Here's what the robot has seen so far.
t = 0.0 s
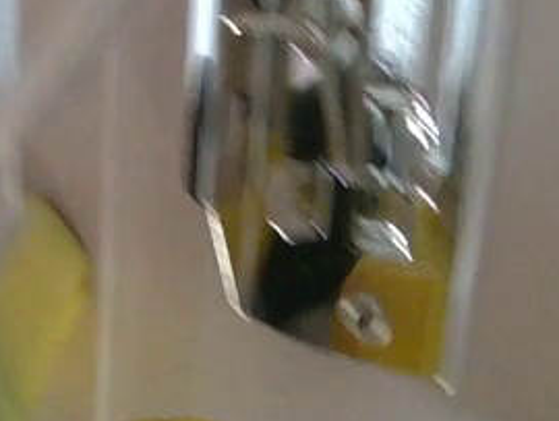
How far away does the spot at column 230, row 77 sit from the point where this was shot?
11.2 centimeters
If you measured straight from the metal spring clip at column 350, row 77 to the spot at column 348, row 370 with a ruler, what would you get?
4.1 centimeters
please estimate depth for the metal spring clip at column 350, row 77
10.5 centimeters
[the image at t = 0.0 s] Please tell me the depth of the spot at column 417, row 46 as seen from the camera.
10.0 centimeters
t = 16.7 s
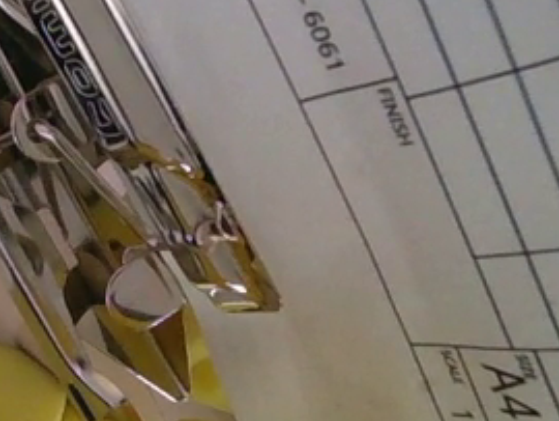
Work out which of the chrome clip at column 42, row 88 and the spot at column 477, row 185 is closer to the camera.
the spot at column 477, row 185
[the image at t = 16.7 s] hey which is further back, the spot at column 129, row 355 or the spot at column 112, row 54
the spot at column 129, row 355
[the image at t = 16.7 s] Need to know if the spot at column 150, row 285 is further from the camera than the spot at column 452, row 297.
yes
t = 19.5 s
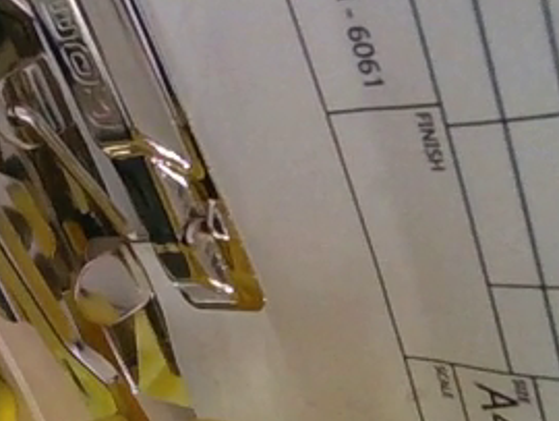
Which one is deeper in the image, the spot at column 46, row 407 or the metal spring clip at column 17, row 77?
the spot at column 46, row 407
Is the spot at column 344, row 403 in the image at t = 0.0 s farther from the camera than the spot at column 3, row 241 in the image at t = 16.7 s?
yes
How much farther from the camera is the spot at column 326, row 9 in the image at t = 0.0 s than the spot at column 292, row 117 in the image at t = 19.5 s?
3.6 centimeters
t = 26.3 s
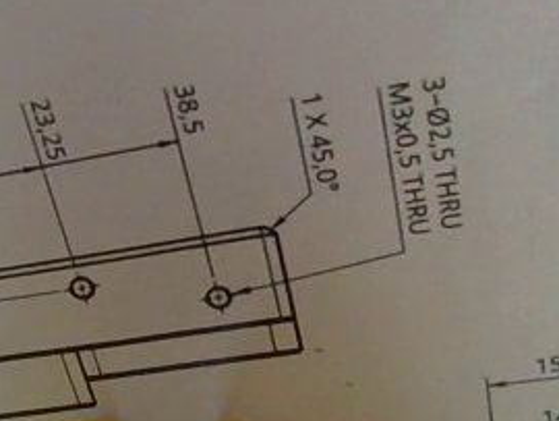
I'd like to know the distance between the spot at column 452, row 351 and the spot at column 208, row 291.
2.5 centimeters
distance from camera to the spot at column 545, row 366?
8.7 centimeters
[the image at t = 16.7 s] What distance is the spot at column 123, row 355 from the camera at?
10.1 centimeters
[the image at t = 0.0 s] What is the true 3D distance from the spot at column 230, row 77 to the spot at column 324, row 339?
3.9 centimeters
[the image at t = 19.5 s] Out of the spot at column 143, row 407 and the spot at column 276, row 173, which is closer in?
the spot at column 276, row 173
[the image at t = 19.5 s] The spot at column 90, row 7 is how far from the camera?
7.0 centimeters
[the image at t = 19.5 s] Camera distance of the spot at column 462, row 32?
5.8 centimeters
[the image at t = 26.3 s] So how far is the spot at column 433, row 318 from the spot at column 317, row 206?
1.7 centimeters
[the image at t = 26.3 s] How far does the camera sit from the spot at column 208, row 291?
8.2 centimeters
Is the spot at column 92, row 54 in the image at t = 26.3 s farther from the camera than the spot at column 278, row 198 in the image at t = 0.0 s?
no
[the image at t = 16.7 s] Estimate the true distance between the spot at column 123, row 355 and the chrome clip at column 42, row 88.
3.5 centimeters
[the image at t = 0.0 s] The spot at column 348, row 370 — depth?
11.6 centimeters
